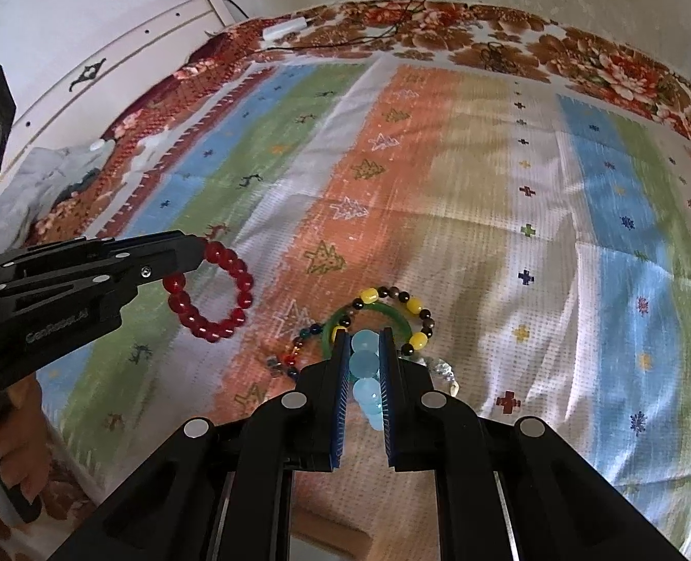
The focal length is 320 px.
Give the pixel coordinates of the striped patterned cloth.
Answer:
[473, 196]

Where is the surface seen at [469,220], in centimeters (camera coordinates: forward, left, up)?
(30.0, -12.5, 6.0)

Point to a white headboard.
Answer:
(128, 62)

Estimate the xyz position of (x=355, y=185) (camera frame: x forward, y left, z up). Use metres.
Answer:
(0.357, -0.011, 0.111)

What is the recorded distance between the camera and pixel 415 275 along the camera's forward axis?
0.920 ft

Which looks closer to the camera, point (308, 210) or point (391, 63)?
point (308, 210)

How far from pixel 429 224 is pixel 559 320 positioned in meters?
0.158

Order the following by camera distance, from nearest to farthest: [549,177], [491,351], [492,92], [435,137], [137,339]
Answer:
[491,351], [137,339], [549,177], [435,137], [492,92]

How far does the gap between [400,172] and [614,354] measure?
1.002 feet

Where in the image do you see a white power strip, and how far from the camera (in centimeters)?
[283,29], 74.0 centimeters

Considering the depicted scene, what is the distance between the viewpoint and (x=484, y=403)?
0.689 ft

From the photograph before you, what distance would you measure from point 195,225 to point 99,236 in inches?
8.53

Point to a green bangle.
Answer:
[370, 315]

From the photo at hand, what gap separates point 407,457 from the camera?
0.219 ft

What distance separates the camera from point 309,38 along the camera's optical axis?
27.01 inches

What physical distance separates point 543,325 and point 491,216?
0.420 feet

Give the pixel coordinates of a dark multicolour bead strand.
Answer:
(293, 351)

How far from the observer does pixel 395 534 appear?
167 mm

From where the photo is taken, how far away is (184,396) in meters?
0.244

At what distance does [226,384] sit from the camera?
9.80 inches

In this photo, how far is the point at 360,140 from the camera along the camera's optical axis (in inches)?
15.91

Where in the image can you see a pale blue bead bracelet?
(365, 371)

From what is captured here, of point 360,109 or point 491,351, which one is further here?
point 360,109
